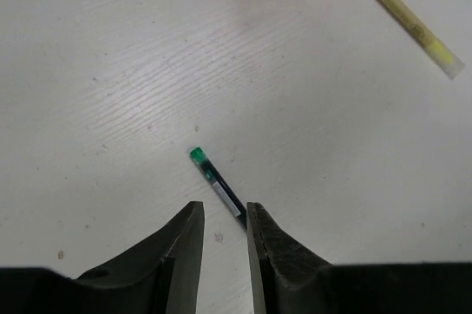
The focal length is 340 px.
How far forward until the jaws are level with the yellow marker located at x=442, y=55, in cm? 20.4cm
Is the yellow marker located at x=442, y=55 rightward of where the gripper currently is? yes
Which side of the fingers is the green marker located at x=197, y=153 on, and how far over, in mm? 24mm to the left
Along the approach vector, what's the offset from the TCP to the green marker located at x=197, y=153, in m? 0.087m
